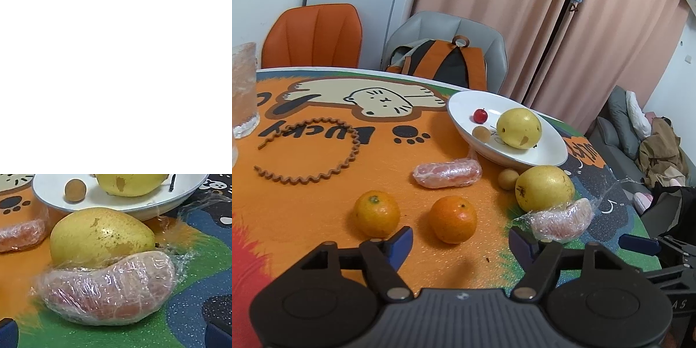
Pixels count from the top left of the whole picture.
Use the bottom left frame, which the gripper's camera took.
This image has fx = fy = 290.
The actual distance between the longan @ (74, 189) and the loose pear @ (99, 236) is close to 5.4 in.
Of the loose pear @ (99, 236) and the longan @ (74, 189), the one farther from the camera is the longan.
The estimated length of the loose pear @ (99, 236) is 3.2 in.
